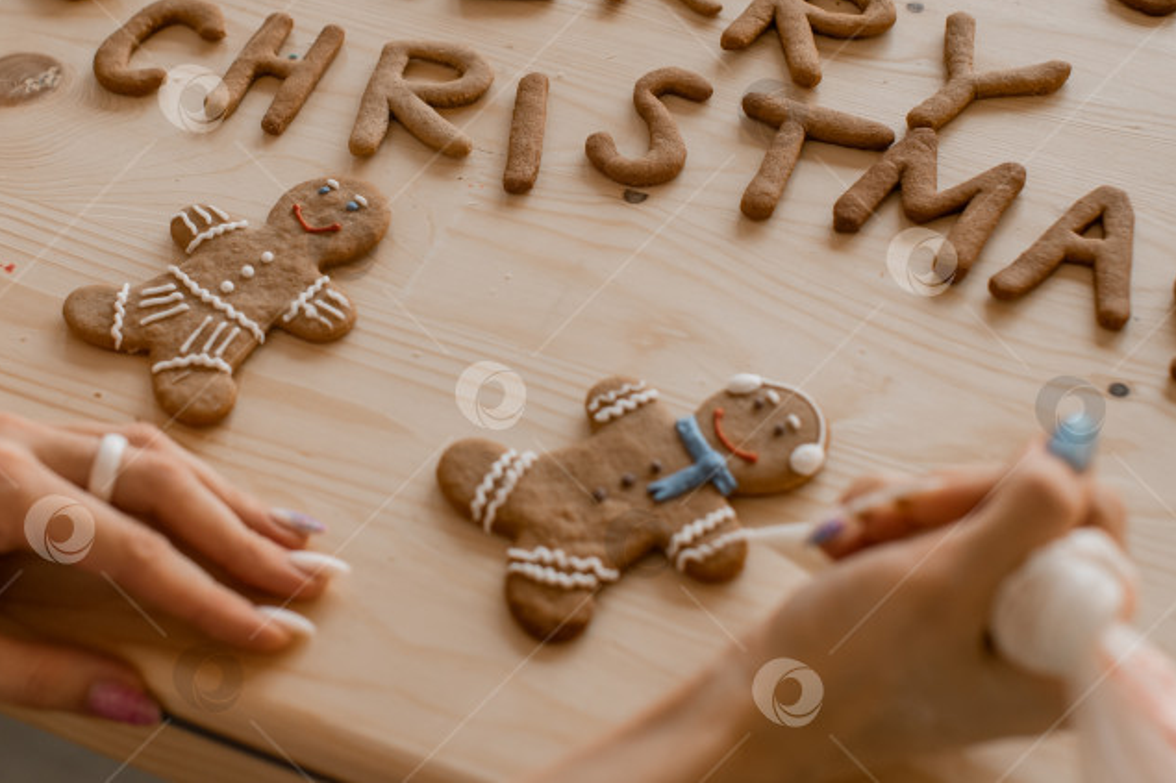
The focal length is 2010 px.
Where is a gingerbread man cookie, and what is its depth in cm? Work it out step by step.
Location: (632, 493)
Edges: (487, 530), (825, 422)
Span in pixels = sqrt((825 - 487)^2 + (530 - 422)^2) = 355 px
Actual span ≈ 11.6 cm
Distance from the camera = focal length * actual span / span in pixels = 2010 * 11.6 / 355 = 65.7 cm
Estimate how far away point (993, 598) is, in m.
0.544
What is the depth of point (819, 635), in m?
0.568
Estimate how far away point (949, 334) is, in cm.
70.4
